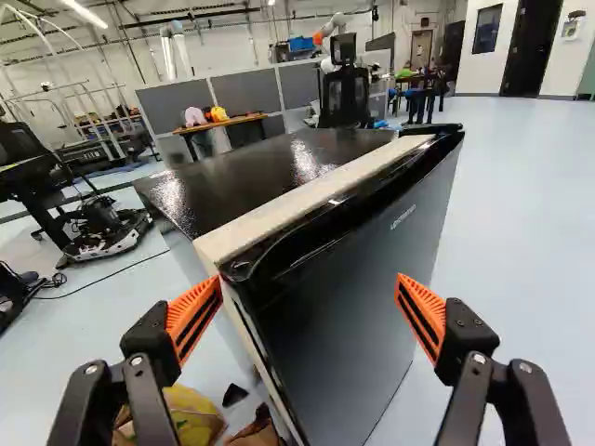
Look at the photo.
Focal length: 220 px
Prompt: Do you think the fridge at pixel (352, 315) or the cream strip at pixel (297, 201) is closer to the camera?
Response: The cream strip

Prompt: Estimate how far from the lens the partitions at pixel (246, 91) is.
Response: 273.9 cm

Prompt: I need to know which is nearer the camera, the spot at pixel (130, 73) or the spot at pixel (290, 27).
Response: The spot at pixel (130, 73)

